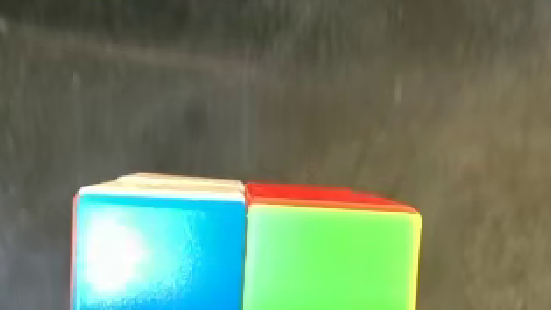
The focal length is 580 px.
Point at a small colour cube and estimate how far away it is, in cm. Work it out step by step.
Location: (158, 226)
Edges: (72, 265), (240, 273)
Span in pixels = √((240 - 72)² + (273 - 265)²) = 168 px
True span ≈ 2.3 cm
Depth = focal length × true span / span in pixels = 580 × 2.3 / 168 = 7.9 cm
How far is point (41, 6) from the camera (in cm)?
26.0
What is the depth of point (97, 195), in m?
0.08
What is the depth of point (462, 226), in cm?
28.0
